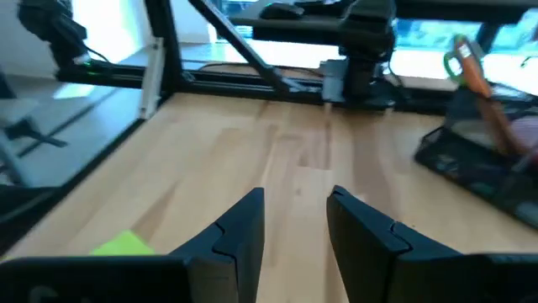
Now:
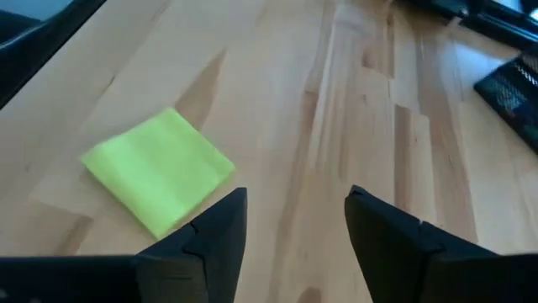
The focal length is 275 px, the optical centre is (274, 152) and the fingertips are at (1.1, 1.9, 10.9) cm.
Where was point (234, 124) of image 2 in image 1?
[176, 234]
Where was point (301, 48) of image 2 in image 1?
[243, 164]
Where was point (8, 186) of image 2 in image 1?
out of view
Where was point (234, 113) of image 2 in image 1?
[178, 226]
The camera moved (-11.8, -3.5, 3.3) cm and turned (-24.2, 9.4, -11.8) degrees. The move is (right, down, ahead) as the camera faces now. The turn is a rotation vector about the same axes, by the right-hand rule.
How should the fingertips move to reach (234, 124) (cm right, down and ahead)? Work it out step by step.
Same point in image 1: (176, 234)
Lens distortion: small
Corrected for the turn = (176, 234) rotated by (24.2, -9.4, 11.8) degrees = (120, 90)
Disparity in x = 120 - 234 = -114 px
Pixels from centre = 120 - 274 = -154 px
Depth = (focal length * move right - pixels from centre * move ahead) / disparity = (275 * (-11.8) - (-154) * 3.3) / (-114) = (-3245 - (-508.2)) / (-114) = -2736.8 / (-114) = 24.0 cm
Right of the camera = (x - centre x) * depth / focal length = (234 - 274) * 24.0 / 275 = -3.5 cm
Down from the camera = (y - centre y) * depth / focal length = (124 - 152) * 24.0 / 275 = -2.4 cm
Offset = (right, down, depth) - fingertips = (-3.5, -2.4, 24.0) - (1.1, 1.9, 10.9) = (-4.6, -4.3, 13.1) cm
If I closed now, would that point be between the fingertips? no
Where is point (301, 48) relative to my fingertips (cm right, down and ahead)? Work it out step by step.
Same point in image 1: (243, 164)
Lens distortion: small
Corrected for the turn = (243, 164) rotated by (24.2, -9.4, 11.8) degrees = (202, 29)
Disparity in x = 202 - 301 = -99 px
Pixels from centre = 202 - 274 = -72 px
Depth = (focal length * move right - pixels from centre * move ahead) / disparity = (275 * (-11.8) - (-72) * 3.3) / (-99) = (-3245 - (-237.6)) / (-99) = -3007.4 / (-99) = 30.4 cm
Right of the camera ≈ 2.9 cm
Down from the camera ≈ -11.6 cm
Offset = (right, down, depth) - fingertips = (2.9, -11.6, 30.4) - (1.1, 1.9, 10.9) = (1.8, -13.5, 19.5) cm
If I closed now, would that point be between the fingertips? no
